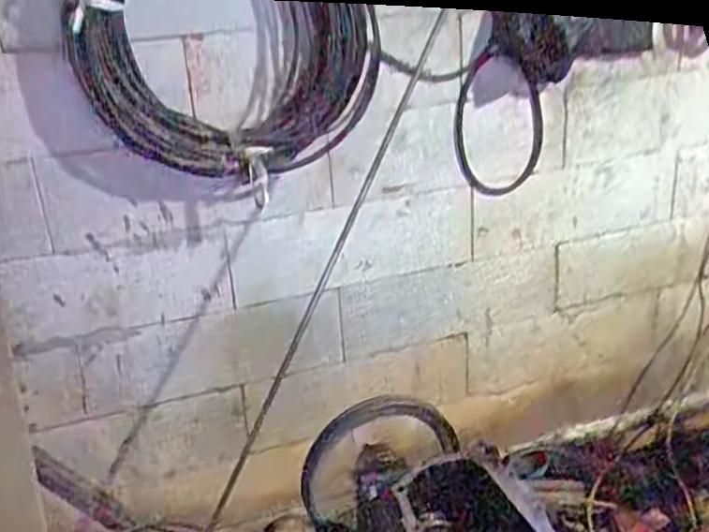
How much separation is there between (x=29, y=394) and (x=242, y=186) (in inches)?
25.68

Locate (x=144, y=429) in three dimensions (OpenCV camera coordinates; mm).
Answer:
(-464, 361, 1613)

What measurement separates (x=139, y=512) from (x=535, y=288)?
42.83 inches

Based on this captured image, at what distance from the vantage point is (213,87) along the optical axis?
1.25m

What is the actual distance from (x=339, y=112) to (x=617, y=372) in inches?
44.81

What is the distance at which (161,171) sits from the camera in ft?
4.51

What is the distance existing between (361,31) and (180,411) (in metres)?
0.91

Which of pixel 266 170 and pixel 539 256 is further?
pixel 539 256

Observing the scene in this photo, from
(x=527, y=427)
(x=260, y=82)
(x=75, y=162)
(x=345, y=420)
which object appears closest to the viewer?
(x=345, y=420)

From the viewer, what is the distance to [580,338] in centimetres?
192.0

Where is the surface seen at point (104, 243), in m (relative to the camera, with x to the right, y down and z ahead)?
(-0.484, -0.043, 1.412)

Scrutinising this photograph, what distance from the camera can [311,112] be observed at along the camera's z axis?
51.65 inches

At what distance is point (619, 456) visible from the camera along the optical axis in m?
1.96

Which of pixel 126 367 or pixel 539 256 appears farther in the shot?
pixel 539 256

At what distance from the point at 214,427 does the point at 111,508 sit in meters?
0.30

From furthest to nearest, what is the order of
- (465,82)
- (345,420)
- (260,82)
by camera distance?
1. (465,82)
2. (260,82)
3. (345,420)

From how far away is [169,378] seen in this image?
1583 mm

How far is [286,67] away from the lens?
121.4 centimetres

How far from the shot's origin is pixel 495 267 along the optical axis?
1766mm

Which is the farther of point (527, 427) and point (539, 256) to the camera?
point (527, 427)

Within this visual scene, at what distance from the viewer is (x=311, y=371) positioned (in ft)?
5.61

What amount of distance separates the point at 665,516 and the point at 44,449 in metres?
1.44

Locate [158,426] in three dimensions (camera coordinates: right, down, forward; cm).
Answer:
(-43.4, 35.6, 162.0)
